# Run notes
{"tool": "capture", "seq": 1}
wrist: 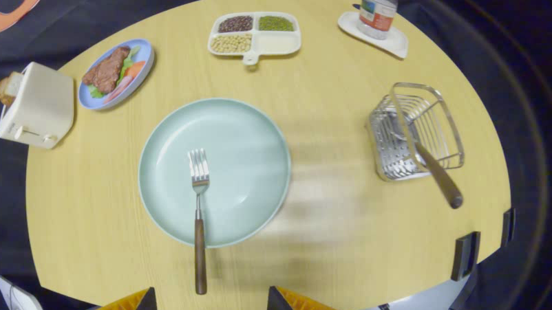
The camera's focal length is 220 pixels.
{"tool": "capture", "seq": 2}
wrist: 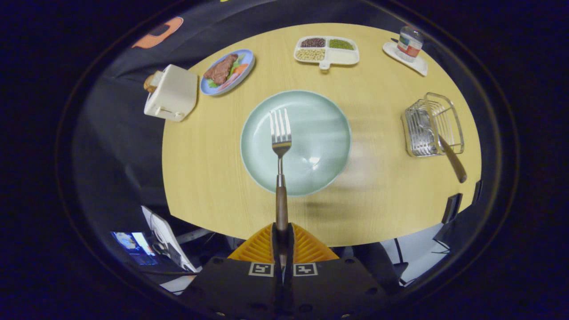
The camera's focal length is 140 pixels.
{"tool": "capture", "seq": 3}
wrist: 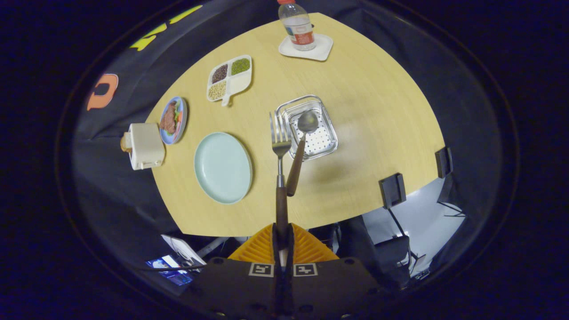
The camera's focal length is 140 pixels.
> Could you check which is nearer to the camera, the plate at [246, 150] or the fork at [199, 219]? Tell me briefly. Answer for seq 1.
The fork is closer to the camera.
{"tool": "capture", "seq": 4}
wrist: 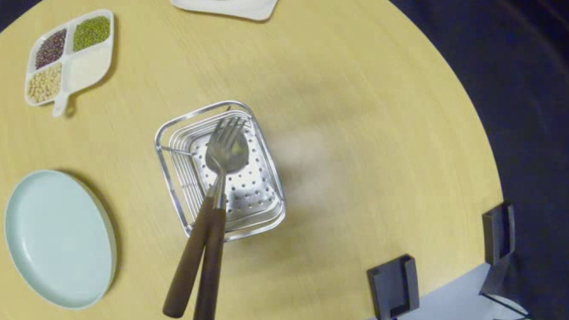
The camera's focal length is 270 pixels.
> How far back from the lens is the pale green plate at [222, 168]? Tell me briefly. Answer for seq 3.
I'd say 37 cm.
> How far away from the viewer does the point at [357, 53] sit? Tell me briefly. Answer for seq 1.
Maybe 34 cm.
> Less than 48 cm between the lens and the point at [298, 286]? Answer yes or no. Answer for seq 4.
yes
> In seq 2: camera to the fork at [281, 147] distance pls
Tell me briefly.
About 17 cm from the camera.
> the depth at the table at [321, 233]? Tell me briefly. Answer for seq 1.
It's about 25 cm away.
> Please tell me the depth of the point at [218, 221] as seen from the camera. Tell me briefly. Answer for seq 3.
Roughly 40 cm from the viewpoint.
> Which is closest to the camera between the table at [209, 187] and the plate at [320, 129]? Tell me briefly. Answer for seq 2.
The plate.
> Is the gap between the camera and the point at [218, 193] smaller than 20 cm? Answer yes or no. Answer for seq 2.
no
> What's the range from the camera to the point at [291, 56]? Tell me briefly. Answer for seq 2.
About 28 cm.
